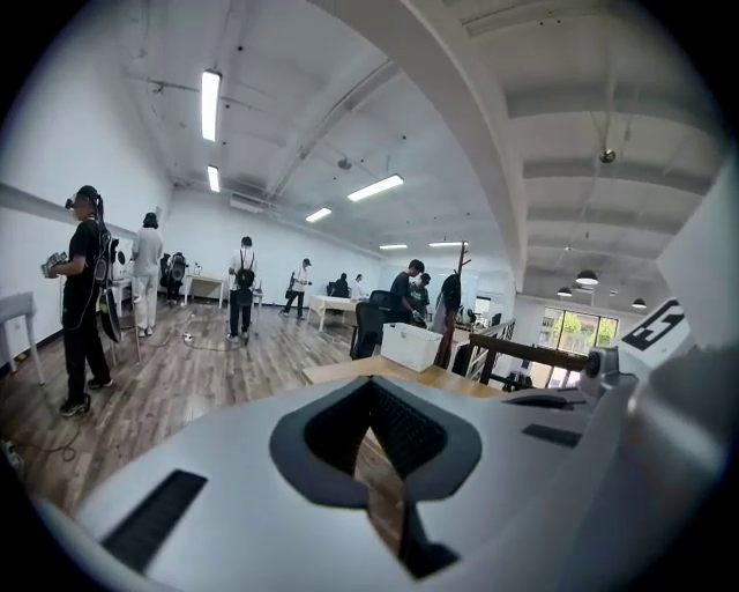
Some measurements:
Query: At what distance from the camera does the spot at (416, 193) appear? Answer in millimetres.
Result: around 4014 mm
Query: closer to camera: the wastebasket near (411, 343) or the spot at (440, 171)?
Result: the wastebasket near (411, 343)
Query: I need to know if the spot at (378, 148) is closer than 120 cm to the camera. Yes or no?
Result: no
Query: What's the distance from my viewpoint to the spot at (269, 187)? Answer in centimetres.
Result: around 393.8 cm
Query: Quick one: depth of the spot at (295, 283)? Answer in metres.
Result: around 4.643 m
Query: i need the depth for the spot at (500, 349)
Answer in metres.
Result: around 0.931 m
